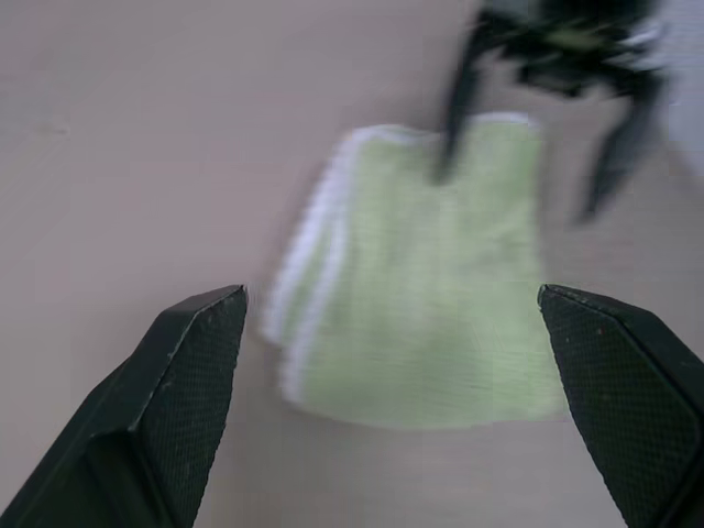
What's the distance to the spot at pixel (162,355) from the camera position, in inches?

The camera is 2.6 inches from the spot at pixel (162,355).

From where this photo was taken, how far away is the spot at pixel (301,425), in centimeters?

19.6 centimeters, roughly.

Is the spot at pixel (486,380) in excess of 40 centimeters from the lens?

No.

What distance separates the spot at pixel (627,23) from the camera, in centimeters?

Looks like 18.0 centimeters.

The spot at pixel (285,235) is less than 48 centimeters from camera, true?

Yes.

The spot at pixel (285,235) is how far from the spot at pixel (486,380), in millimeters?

Looks like 140 millimeters.

